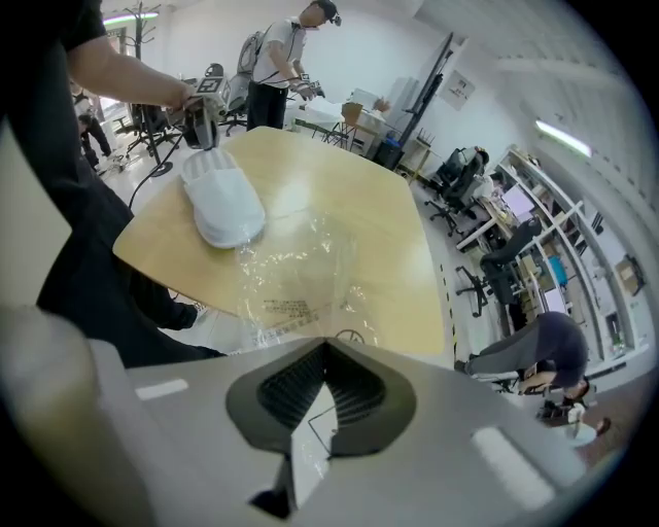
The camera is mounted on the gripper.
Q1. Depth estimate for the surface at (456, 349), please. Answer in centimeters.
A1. It's about 109.6 cm away.

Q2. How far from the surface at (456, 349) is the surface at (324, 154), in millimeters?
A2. I'd say 1821 mm.

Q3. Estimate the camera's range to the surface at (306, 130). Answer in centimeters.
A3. It's about 240.1 cm away.

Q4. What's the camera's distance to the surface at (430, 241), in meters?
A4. Somewhere near 1.743 m.

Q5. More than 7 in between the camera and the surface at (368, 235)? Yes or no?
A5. yes

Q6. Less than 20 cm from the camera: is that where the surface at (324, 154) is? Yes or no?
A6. no

